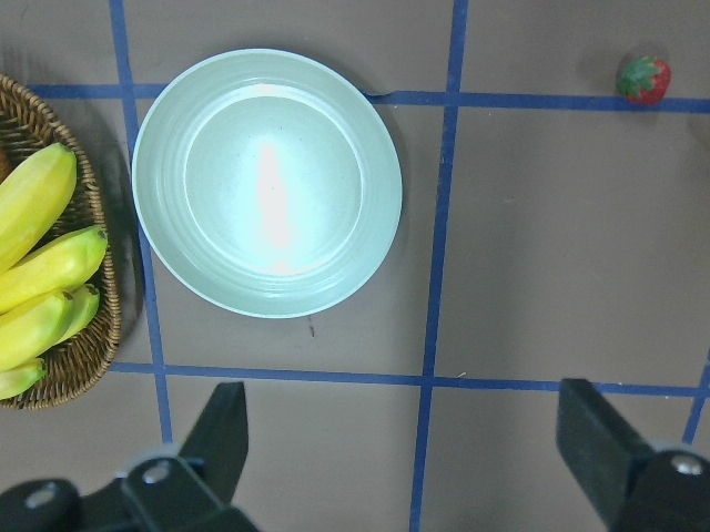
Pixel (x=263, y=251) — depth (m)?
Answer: About 0.409m.
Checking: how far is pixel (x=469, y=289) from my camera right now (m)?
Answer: That's 0.424m.
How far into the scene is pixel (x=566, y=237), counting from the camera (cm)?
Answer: 40.6cm from the camera.
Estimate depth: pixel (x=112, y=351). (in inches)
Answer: About 16.2in.
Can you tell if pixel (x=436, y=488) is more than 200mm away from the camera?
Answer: Yes
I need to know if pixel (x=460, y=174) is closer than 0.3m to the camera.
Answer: No
